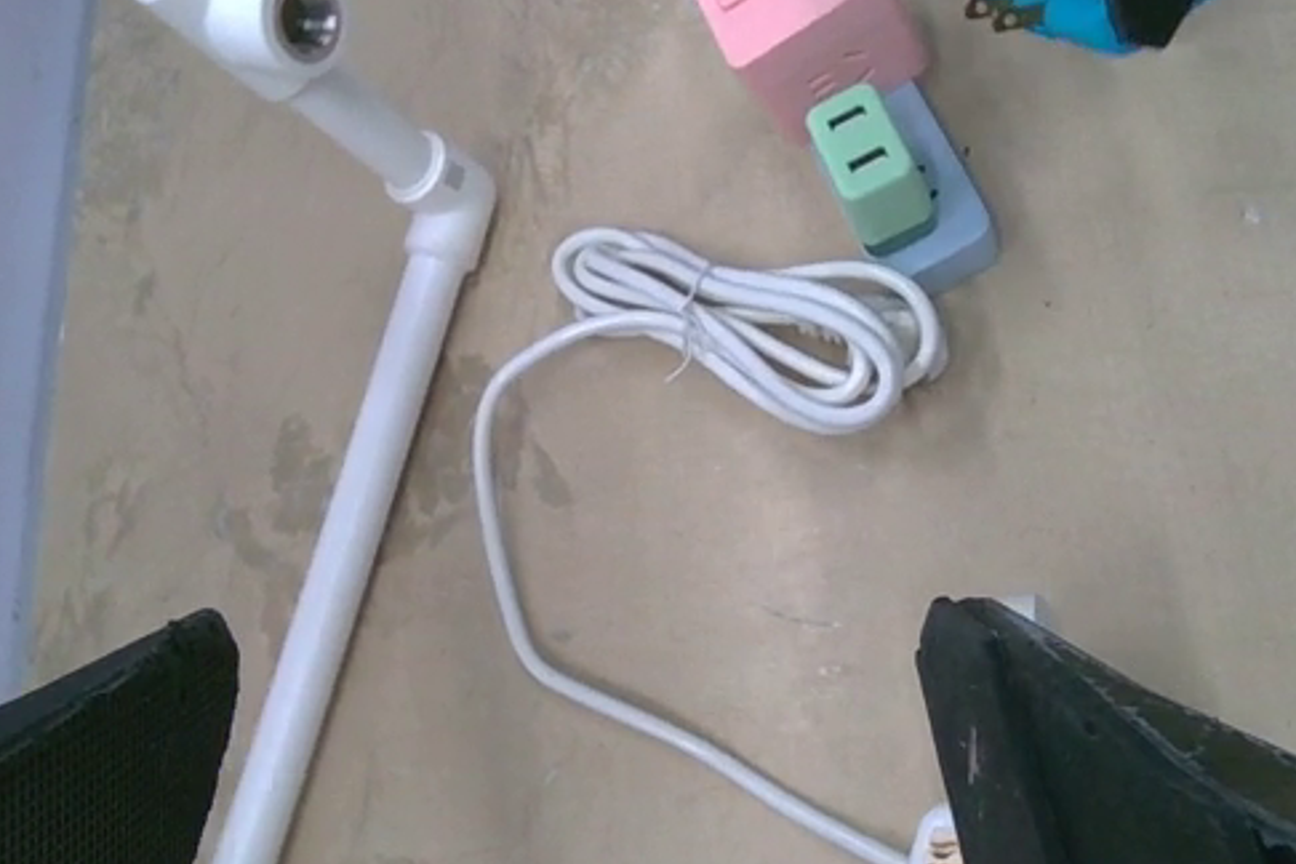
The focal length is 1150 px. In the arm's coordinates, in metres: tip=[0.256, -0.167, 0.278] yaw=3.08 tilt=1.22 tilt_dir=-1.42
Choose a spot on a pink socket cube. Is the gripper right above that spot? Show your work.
Pink socket cube: at (809, 20)
Going straight down, the gripper lands at: (1030, 748)
Offset right in the image ≈ -0.030 m
Offset up in the image ≈ 0.225 m
Image right, in the arm's axes = (cos(yaw), sin(yaw)) = (cos(3.08), sin(3.08)) = (-0.998, 0.062)
Image up, in the arm's axes = (-sin(yaw), cos(yaw)) = (-0.062, -0.998)
Move = offset right * image right + offset up * image up = -0.030 * (-0.998, 0.062) + 0.225 * (-0.062, -0.998) = (0.016, -0.226) m
Target = tip + move = (0.256, -0.167) + (0.016, -0.226) = (0.272, -0.393) m
Distance to move = sqrt(0.016^2 + (-0.226)^2) = 0.227 m
Lined up (within 0.02 m)? 0.227 >= 0.02, so no
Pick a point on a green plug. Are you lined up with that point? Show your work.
Green plug: at (862, 153)
Going straight down, the gripper lands at: (1030, 748)
Offset right in the image ≈ -0.019 m
Offset up in the image ≈ 0.179 m
Image right, in the arm's axes = (cos(yaw), sin(yaw)) = (cos(3.08), sin(3.08)) = (-0.998, 0.062)
Image up, in the arm's axes = (-sin(yaw), cos(yaw)) = (-0.062, -0.998)
Move = offset right * image right + offset up * image up = -0.019 * (-0.998, 0.062) + 0.179 * (-0.062, -0.998) = (0.008, -0.180) m
Target = tip + move = (0.256, -0.167) + (0.008, -0.180) = (0.264, -0.347) m
Distance to move = sqrt(0.008^2 + (-0.180)^2) = 0.180 m
Lined up (within 0.02 m)? 0.180 >= 0.02, so no
